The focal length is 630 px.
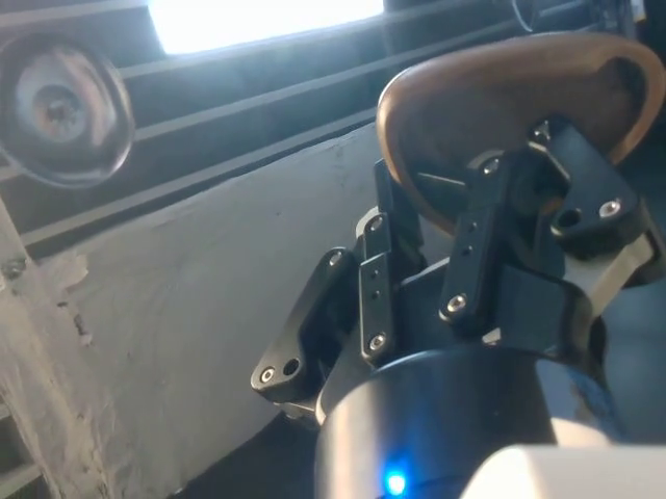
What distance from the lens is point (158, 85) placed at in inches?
72.77

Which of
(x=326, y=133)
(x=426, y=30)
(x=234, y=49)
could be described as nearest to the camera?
(x=234, y=49)

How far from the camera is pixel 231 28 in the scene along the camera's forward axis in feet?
6.635

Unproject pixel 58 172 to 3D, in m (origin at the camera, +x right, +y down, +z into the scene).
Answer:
(-0.638, -0.204, 1.473)

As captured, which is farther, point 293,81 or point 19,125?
point 293,81

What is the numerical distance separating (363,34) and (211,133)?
2.879ft

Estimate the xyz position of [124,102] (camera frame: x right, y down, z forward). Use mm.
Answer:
(-531, -398, 1604)

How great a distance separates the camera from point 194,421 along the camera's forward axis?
1817 millimetres

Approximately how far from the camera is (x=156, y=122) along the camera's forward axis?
6.023 feet

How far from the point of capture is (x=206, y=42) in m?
1.957

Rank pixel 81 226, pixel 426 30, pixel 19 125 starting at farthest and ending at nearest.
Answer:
1. pixel 426 30
2. pixel 81 226
3. pixel 19 125

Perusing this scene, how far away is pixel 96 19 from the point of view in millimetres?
1708

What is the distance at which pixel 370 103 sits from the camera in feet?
8.244

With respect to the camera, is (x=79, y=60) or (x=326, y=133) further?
(x=326, y=133)

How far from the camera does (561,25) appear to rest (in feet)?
12.050

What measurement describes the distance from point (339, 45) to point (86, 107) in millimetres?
1168

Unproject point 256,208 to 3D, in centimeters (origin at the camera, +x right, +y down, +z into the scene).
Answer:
(-25.2, -16.6, 201.3)

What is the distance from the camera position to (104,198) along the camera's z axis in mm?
1700

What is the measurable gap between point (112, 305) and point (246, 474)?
61.2 cm

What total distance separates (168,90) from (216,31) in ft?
0.894

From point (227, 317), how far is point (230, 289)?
3.37 inches

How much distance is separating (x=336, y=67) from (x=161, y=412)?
1.395 meters

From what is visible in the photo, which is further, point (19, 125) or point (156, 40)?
point (156, 40)
